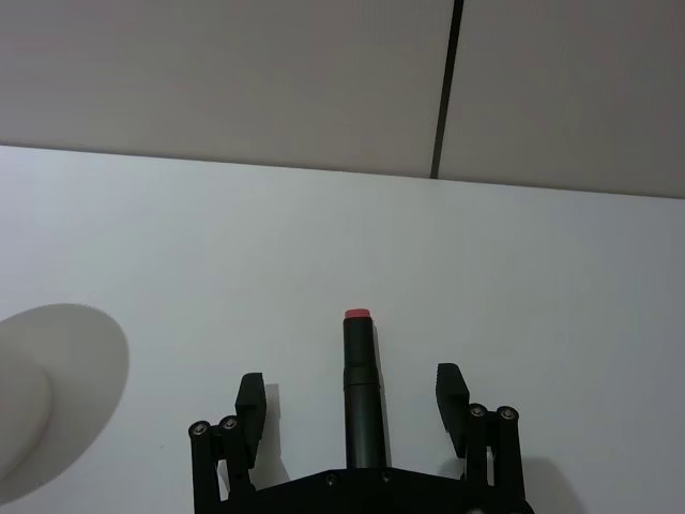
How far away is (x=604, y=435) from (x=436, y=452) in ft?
0.24

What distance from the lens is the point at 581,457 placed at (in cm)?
17.8

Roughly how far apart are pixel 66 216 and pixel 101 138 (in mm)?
68

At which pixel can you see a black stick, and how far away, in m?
[361, 364], 0.173 m

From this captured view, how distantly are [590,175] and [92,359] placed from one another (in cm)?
30.2

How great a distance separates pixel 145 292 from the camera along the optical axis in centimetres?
23.9

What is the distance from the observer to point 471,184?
0.863 feet

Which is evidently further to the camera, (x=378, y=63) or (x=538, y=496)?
(x=378, y=63)

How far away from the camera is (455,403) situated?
15.0cm

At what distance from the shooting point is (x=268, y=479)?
0.18 metres

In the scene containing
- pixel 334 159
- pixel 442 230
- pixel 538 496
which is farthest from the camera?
pixel 334 159

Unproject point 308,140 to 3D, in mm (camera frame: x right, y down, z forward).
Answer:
(-20, -76, 275)

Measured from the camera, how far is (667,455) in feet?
0.58

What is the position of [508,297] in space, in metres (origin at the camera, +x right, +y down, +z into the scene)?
(0.090, 0.021, 0.223)

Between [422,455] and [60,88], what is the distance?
313mm

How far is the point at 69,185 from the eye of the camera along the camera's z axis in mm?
295

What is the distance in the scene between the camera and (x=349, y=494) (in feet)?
0.34

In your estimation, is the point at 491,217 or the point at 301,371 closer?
the point at 301,371
